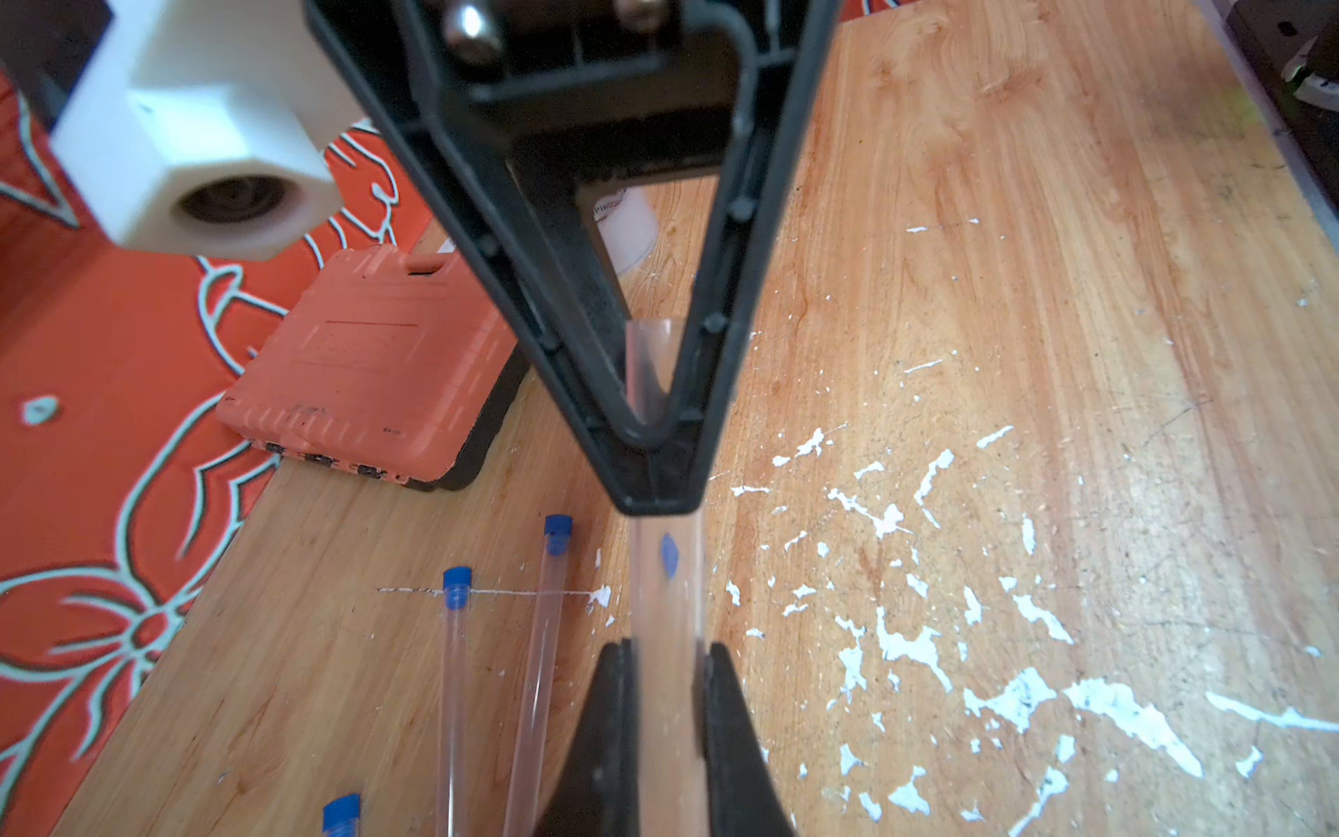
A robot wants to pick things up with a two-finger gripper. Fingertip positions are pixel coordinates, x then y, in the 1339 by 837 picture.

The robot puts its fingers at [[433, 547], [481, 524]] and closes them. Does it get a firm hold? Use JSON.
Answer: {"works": false, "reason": "misses"}

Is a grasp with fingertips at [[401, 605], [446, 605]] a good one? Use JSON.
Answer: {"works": false, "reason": "misses"}

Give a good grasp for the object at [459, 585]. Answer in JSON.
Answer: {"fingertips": [[433, 578], [494, 600]]}

